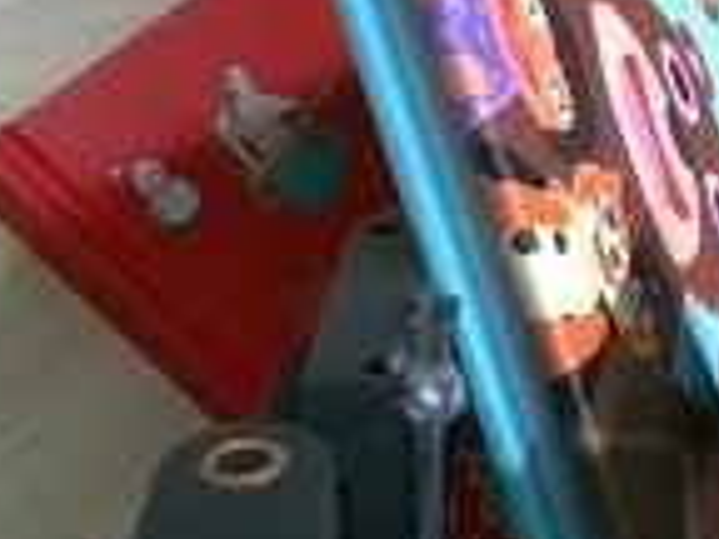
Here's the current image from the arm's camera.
Report the point-to-point distance between the red book @ (167, 192) and the point at (17, 72).
a: 36 mm
b: 17 mm
a
Need depth of the red book @ (167, 192) from the camera.
a: 141 mm
b: 199 mm
c: 100 mm
b
What's the distance to the point at (112, 441) from the camera position?
a: 377 mm
b: 189 mm
c: 534 mm
d: 267 mm
b
Which object, the point at (207, 52) or the point at (596, 516), has more distance to the camera?
a: the point at (596, 516)
b: the point at (207, 52)
b
Let me know the depth of the point at (17, 72).
a: 137 mm
b: 204 mm
b
Say the depth of the point at (252, 122).
a: 1965 mm
b: 449 mm
c: 215 mm
d: 940 mm
c
